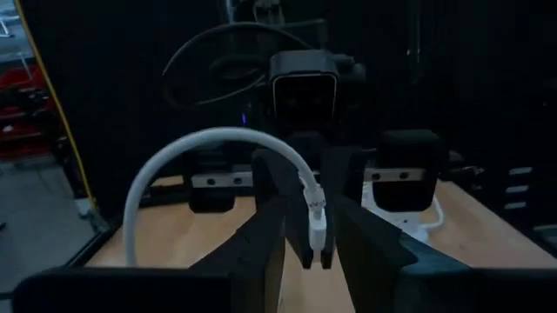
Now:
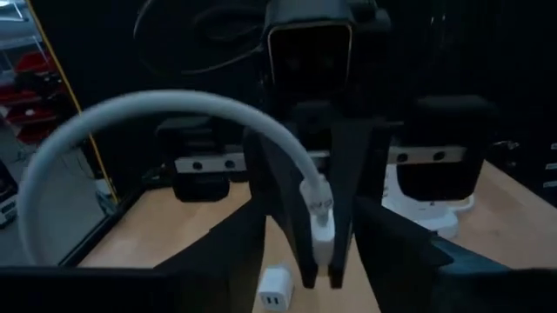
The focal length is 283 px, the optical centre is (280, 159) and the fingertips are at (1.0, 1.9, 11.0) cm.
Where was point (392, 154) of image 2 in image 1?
[368, 173]
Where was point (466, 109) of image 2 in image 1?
[420, 142]
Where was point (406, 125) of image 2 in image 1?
[378, 151]
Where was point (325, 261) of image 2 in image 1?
[319, 247]
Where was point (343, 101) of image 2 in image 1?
[327, 132]
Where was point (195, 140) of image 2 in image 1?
[210, 160]
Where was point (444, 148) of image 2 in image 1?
[408, 169]
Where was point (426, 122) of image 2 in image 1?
[391, 151]
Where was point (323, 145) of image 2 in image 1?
[314, 166]
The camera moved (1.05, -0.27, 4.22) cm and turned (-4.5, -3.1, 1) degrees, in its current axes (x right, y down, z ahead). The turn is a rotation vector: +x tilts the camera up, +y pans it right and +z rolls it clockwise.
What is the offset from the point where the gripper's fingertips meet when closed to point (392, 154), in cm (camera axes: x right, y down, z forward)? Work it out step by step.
Same point in image 1: (368, 173)
Lens distortion: small
Corrected for the turn = (368, 173) rotated by (4.5, 3.1, -1) degrees = (385, 149)
Shift in x = 385 - 392 = -7 px, too small to triangulate
Estimated depth ≈ 17.0 cm
Right of the camera = (x - centre x) · depth / focal length = (392 - 280) · 17.0 / 283 = 6.7 cm
Down from the camera = (y - centre y) · depth / focal length = (154 - 159) · 17.0 / 283 = -0.3 cm
Offset = (right, down, depth) - fingertips = (6.7, -0.3, 17.0) - (1.0, 1.9, 11.0) = (5.7, -2.2, 6.0) cm
Between the fingers? no
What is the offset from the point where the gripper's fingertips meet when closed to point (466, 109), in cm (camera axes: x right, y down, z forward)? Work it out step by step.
Same point in image 1: (420, 142)
Lens distortion: small
Corrected for the turn = (420, 142) rotated by (4.5, 3.1, -1) degrees = (440, 116)
Shift in x = 440 - 466 = -26 px
Pixels from centre = 440 - 280 = 160 px
Depth = (focal length · move right - pixels from centre · move ahead) / shift = (283 · 1.05 - 160 · 4.22) / (-26) = (297.15 - 675.2) / (-26) = -378.05 / (-26) = 14.5 cm
Right of the camera = (x - centre x) · depth / focal length = (466 - 280) · 14.5 / 283 = 9.5 cm
Down from the camera = (y - centre y) · depth / focal length = (109 - 159) · 14.5 / 283 = -2.6 cm
Offset = (right, down, depth) - fingertips = (9.5, -2.6, 14.5) - (1.0, 1.9, 11.0) = (8.5, -4.5, 3.5) cm
Between the fingers? no
